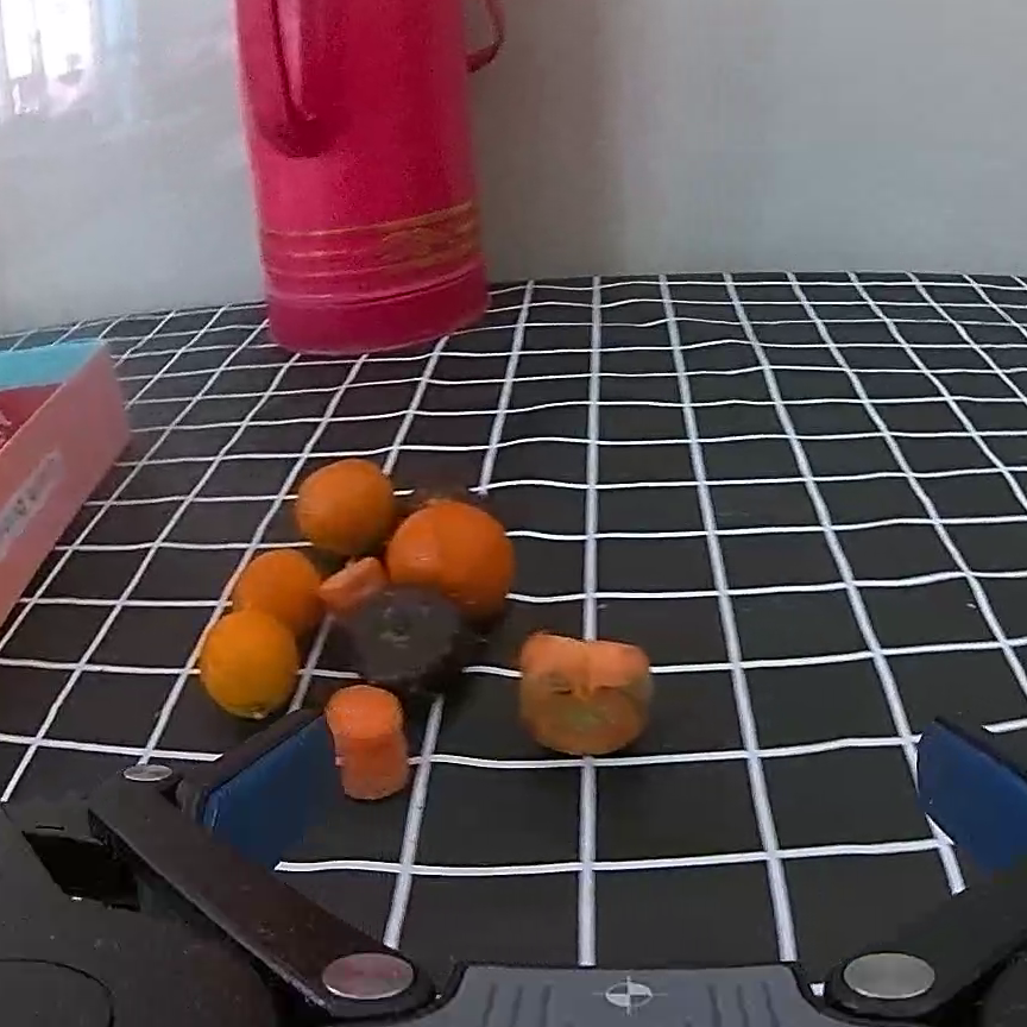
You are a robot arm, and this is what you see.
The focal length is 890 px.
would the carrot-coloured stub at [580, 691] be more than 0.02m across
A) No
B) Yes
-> B
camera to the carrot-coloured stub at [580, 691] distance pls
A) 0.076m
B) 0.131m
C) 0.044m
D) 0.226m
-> D
